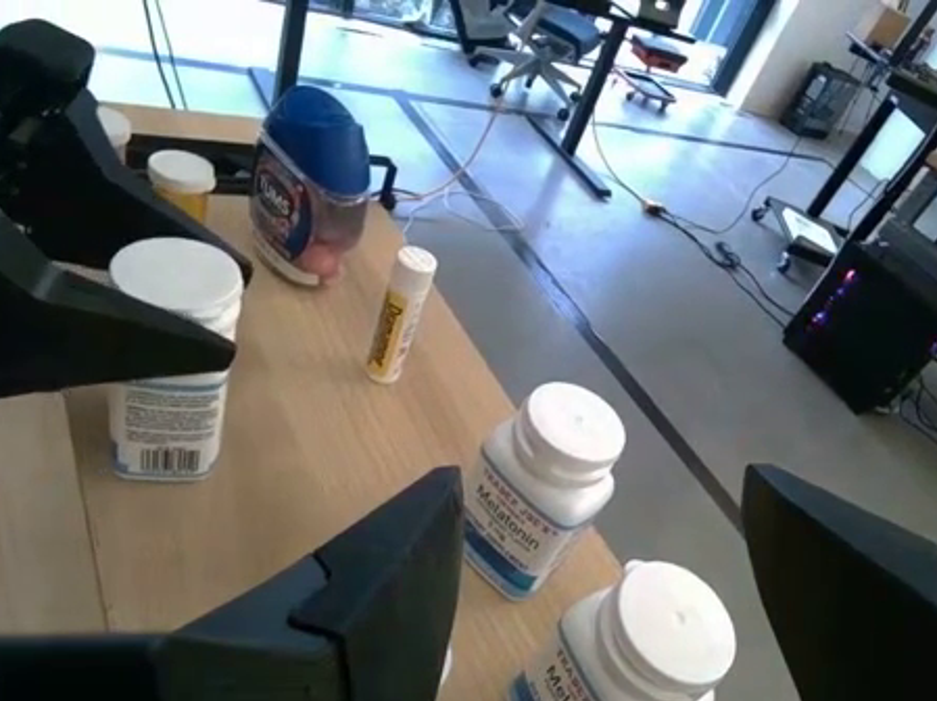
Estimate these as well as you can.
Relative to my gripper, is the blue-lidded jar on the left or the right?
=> The side of the gripper that the blue-lidded jar is on is the left.
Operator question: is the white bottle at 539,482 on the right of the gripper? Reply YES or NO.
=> NO.
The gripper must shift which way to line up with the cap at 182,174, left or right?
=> The side of the gripper that the cap at 182,174 is on is the left.
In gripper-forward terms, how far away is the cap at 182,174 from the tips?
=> The forward distance from the fingertips along the gripper's pointing direction to the cap at 182,174 is 217 mm.
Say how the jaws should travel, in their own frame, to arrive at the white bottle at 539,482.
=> The TCP reaches the white bottle at 539,482 after a tool-frame translation of 15 mm left, 66 mm down and 117 mm forward.
